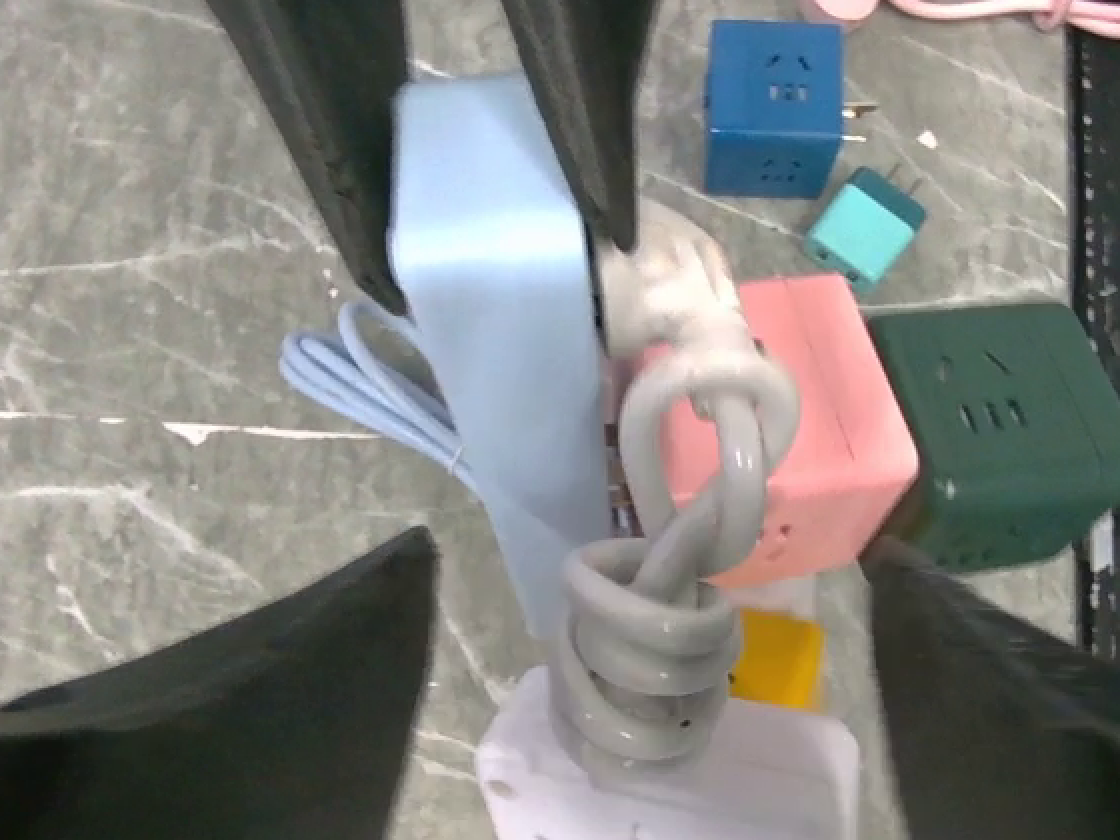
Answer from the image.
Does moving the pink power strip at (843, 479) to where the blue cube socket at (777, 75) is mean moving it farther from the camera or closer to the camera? farther
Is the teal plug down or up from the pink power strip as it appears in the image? up
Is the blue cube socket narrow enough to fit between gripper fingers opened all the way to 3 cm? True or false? False.
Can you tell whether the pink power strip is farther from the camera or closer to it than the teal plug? closer
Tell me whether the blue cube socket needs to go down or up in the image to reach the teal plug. down
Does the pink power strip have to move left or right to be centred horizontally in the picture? left
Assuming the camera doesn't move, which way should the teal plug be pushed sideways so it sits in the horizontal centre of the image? left
